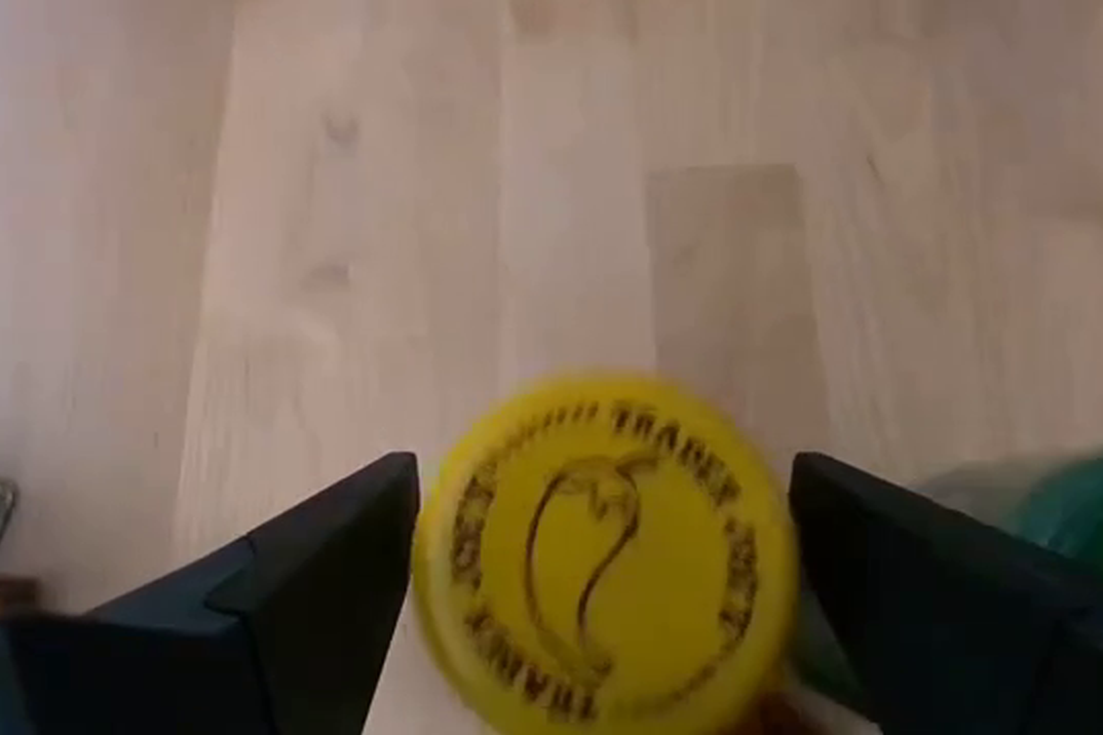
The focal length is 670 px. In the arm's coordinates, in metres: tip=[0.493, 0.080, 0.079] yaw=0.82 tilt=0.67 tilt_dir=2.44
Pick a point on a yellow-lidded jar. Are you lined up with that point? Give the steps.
Yellow-lidded jar: at (598, 553)
Going straight down, the gripper lands at: (605, 493)
Offset right in the picture ≈ -0.002 m
Offset up in the picture ≈ -0.011 m
Picture right, in the arm's axes = (cos(yaw), sin(yaw)) = (cos(0.82), sin(0.82)) = (0.682, 0.731)
Picture up, in the arm's axes = (-sin(yaw), cos(yaw)) = (-0.731, 0.682)
Move = offset right × picture right + offset up × picture up = -0.002 × (0.682, 0.731) + (-0.011) × (-0.731, 0.682) = (0.007, -0.009) m
New position = tip + move = (0.493, 0.080) + (0.007, -0.009) = (0.500, 0.071) m
Distance to move = √(0.007² + (-0.009)²) = 0.011 m
Lined up (within 0.02 m)? 0.011 < 0.02, so yes
